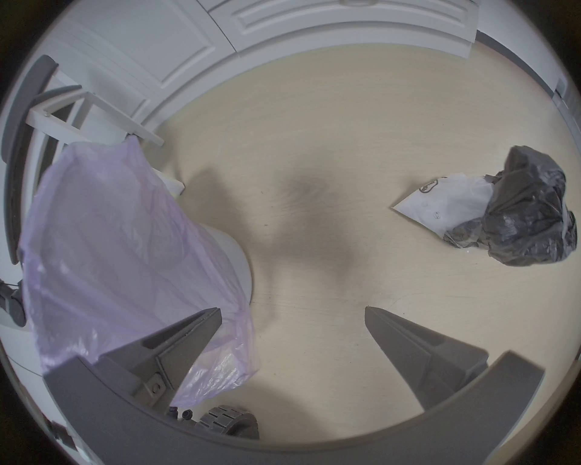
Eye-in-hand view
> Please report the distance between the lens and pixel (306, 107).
Roughly 26.4cm from the viewpoint.
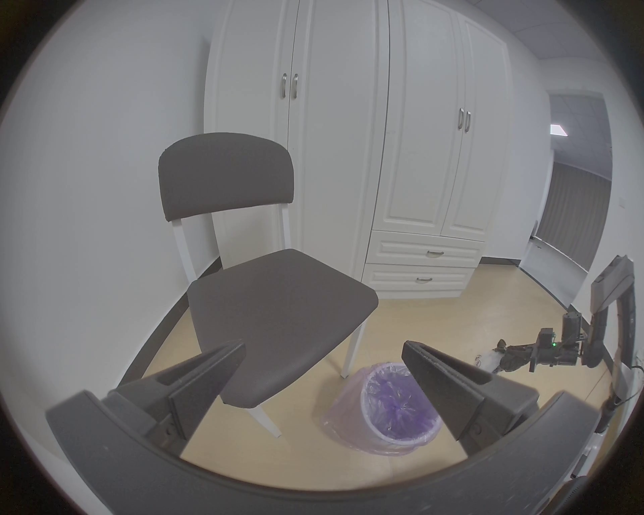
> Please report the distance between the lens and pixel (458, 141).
Roughly 58.5cm from the viewpoint.
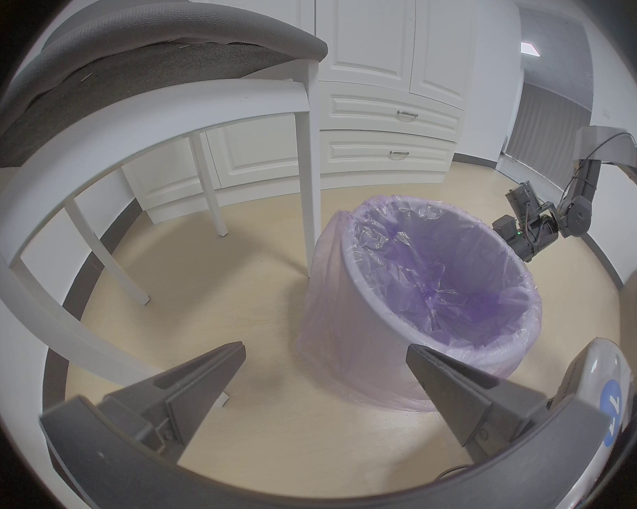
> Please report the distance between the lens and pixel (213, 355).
Roughly 7.2cm from the viewpoint.
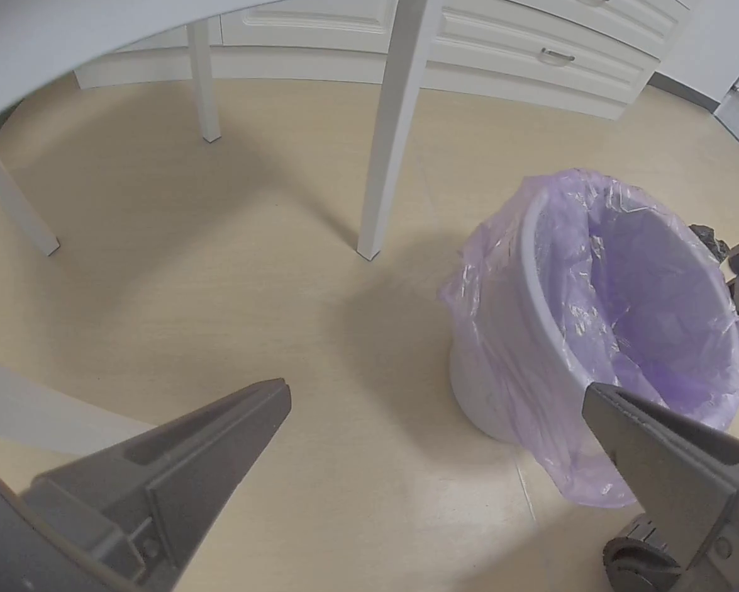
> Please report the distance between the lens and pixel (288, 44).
Roughly 56.6cm from the viewpoint.
